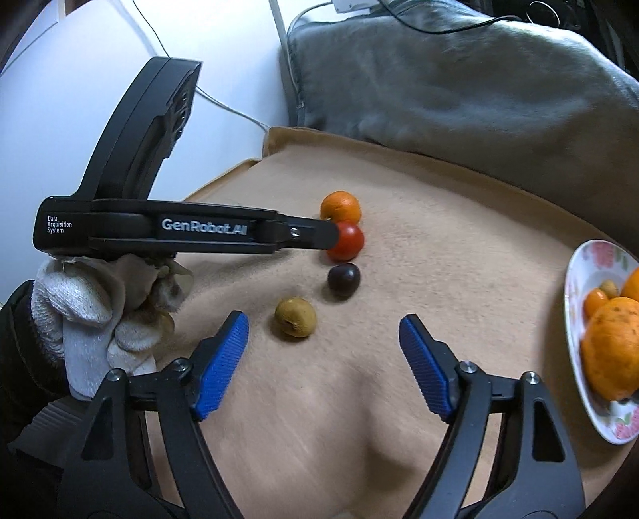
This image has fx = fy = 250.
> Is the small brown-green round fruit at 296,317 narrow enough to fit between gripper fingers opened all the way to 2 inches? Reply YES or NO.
YES.
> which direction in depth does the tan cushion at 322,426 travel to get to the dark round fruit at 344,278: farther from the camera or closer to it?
farther
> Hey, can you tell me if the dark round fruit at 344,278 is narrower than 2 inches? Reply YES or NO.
YES.
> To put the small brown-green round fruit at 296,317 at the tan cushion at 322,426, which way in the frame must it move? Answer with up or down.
down
